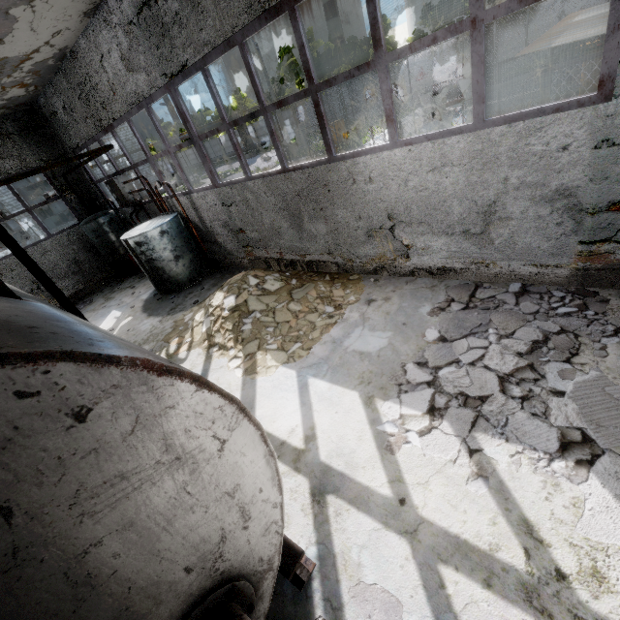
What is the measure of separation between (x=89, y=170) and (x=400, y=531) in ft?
52.6

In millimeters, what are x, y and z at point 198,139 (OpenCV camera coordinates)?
(-2859, -4369, 7922)

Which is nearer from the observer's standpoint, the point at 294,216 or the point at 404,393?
the point at 404,393

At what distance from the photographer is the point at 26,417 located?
1.27 m

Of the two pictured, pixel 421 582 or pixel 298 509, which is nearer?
pixel 421 582

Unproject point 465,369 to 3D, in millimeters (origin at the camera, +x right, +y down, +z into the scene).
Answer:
(2161, 828, 4309)

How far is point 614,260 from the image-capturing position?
4.49m

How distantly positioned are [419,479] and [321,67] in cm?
4561

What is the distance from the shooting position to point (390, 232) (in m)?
6.32

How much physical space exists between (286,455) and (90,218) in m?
13.5

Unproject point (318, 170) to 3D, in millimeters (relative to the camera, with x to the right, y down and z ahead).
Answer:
(170, -2878, 6418)

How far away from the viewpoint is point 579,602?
2406mm

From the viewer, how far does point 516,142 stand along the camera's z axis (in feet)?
14.1

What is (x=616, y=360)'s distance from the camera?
382 cm

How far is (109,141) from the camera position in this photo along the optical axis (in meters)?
33.9

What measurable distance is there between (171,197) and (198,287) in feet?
10.3

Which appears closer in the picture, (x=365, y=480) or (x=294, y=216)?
(x=365, y=480)

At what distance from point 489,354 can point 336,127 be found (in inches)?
855

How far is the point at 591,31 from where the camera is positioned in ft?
17.9

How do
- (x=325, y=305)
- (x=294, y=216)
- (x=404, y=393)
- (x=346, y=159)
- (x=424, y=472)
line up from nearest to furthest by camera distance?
(x=424, y=472) < (x=404, y=393) < (x=346, y=159) < (x=325, y=305) < (x=294, y=216)

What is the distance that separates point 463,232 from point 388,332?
7.25ft

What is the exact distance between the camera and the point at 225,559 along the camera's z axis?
7.23ft

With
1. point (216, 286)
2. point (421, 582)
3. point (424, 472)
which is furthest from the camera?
point (216, 286)
